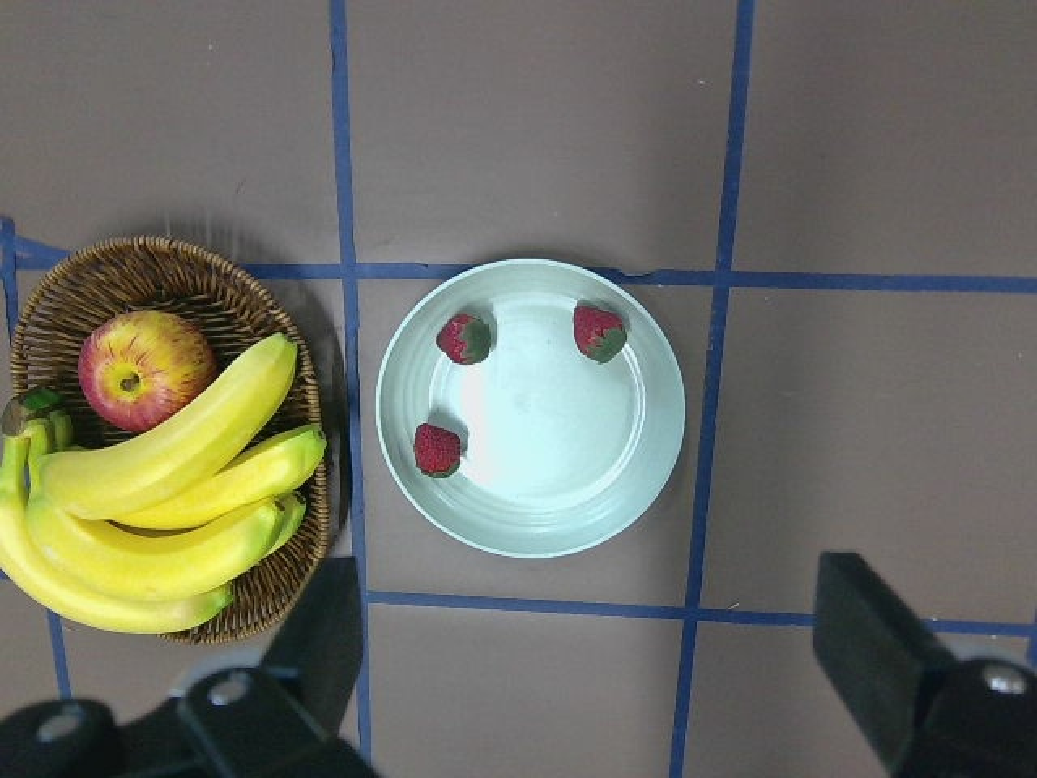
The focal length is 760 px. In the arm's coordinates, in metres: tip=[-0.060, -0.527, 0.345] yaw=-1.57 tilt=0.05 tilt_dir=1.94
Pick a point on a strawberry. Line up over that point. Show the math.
Strawberry: at (600, 333)
Spot straight below the gripper: (584, 338)
Error right in the picture: about 0.009 m
Error up in the picture: about 0.004 m
Picture right, in the arm's axes = (cos(yaw), sin(yaw)) = (cos(-1.57), sin(-1.57)) = (0.001, -1.000)
Picture up, in the arm's axes = (-sin(yaw), cos(yaw)) = (1.000, 0.001)
Move = error right * picture right + error up * picture up = 0.009 * (0.001, -1.000) + 0.004 * (1.000, 0.001) = (0.004, -0.009) m
New position = tip + move = (-0.060, -0.527) + (0.004, -0.009) = (-0.056, -0.536) m
Length of the move = sqrt(0.004^2 + (-0.009)^2) = 0.010 m
Lined up before the move (within 0.02 m)? 0.010 < 0.02, so yes
